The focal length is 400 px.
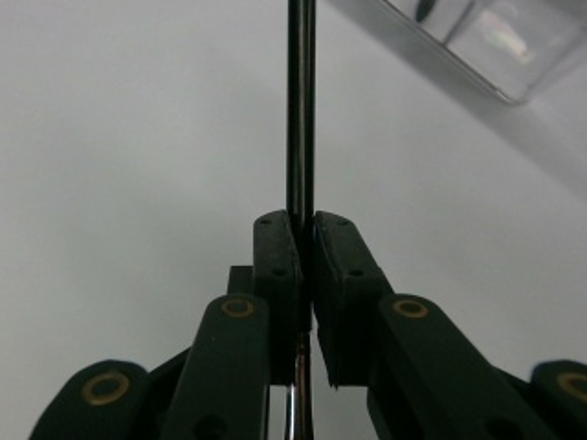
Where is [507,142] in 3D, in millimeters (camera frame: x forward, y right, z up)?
(177, 91, 33)

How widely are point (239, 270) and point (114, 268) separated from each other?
0.351 feet

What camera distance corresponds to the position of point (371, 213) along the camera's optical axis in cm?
17.4

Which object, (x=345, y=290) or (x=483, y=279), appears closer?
(x=345, y=290)

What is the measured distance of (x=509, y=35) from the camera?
178 mm

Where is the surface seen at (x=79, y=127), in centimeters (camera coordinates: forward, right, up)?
(17.8, -9.9, 4.3)

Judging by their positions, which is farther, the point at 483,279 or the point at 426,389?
the point at 483,279

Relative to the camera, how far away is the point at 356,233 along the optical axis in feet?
0.300

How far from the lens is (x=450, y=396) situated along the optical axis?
5.1cm

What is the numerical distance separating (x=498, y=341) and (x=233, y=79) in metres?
0.159

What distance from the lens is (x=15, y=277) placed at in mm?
170

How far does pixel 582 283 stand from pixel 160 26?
216 mm

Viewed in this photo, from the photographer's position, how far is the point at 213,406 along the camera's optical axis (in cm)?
4.9

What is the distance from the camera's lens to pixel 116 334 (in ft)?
0.551

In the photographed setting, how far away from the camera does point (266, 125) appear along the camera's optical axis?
17.8 cm

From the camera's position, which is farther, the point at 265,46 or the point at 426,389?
the point at 265,46

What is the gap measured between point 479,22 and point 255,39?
9.9cm

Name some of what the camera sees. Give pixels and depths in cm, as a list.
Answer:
- thin black rod (299, 110): 8.6 cm
